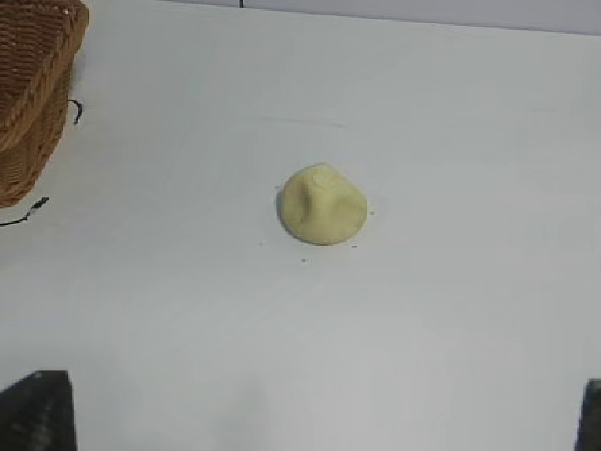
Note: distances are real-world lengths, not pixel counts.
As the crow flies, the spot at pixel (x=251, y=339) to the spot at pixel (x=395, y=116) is 24.6 centimeters.
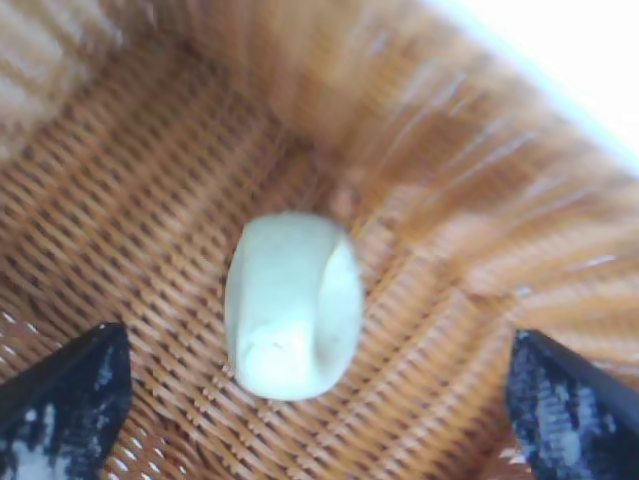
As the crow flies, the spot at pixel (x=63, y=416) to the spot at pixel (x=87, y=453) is 1.4 centimeters.
